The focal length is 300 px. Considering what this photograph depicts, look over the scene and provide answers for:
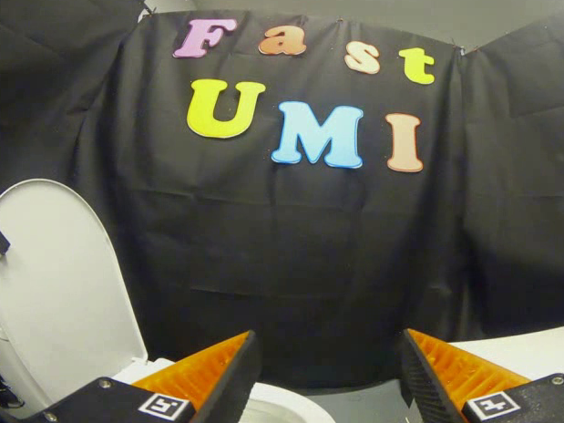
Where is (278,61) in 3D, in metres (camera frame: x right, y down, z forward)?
(-0.044, -0.790, 1.224)

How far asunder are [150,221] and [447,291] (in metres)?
1.26

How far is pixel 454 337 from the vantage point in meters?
1.02

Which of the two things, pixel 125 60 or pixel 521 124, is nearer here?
pixel 521 124

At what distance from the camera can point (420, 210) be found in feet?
3.84

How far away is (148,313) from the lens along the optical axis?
109.5 centimetres

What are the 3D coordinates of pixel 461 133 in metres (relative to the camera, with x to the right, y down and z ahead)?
(0.822, -0.424, 1.167)

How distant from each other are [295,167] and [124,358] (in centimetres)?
95.6

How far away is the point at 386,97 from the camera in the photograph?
121.8 centimetres

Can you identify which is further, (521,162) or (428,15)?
(428,15)

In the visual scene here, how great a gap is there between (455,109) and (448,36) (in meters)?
0.90

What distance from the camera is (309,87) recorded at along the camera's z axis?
1211 millimetres

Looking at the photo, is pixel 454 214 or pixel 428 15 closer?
pixel 454 214

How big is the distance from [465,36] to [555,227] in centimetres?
167.9

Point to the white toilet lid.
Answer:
(52, 290)

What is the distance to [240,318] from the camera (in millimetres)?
1101

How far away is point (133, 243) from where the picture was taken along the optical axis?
3.649 feet

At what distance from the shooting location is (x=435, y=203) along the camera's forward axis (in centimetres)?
116.1
